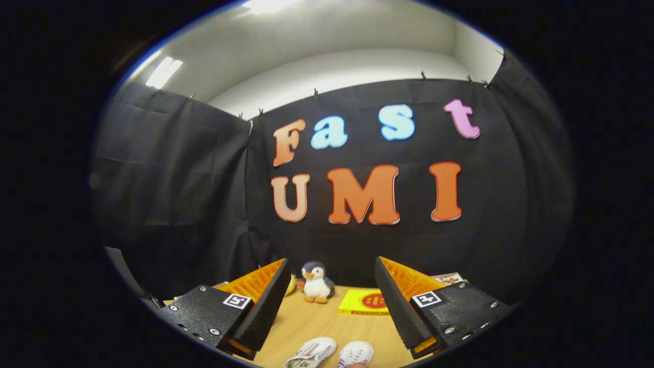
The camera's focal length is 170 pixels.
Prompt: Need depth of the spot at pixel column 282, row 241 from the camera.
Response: About 1098mm

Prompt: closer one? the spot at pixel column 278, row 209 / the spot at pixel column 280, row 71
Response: The spot at pixel column 278, row 209

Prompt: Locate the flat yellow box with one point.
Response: column 363, row 302

